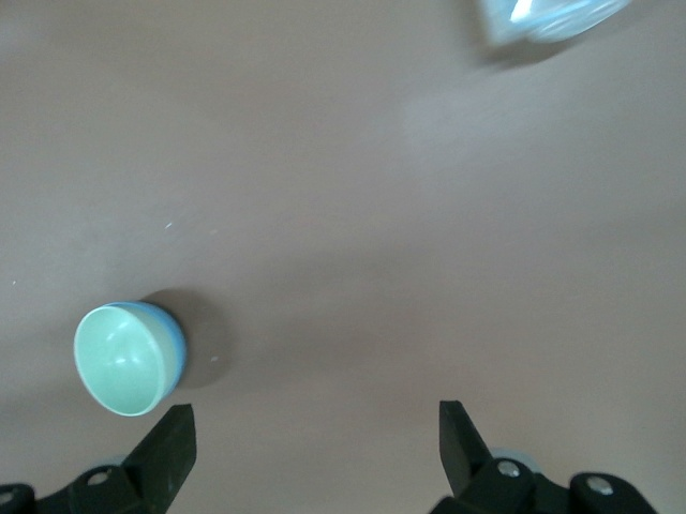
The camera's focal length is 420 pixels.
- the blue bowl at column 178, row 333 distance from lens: 0.499 meters
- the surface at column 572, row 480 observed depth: 0.098 meters
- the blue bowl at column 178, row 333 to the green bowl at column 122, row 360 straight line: 0.087 meters
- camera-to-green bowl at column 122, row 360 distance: 0.516 meters
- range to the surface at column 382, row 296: 0.507 meters
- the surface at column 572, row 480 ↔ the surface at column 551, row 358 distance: 0.447 meters
